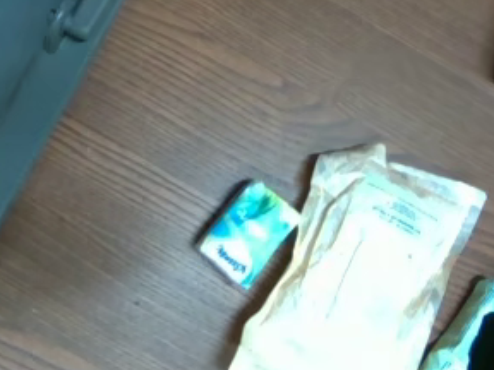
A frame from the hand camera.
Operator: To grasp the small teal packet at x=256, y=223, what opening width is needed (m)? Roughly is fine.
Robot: 0.05
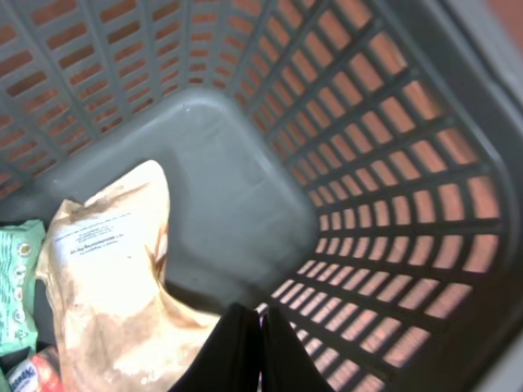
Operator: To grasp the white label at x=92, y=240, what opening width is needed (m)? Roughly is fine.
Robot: 0.04
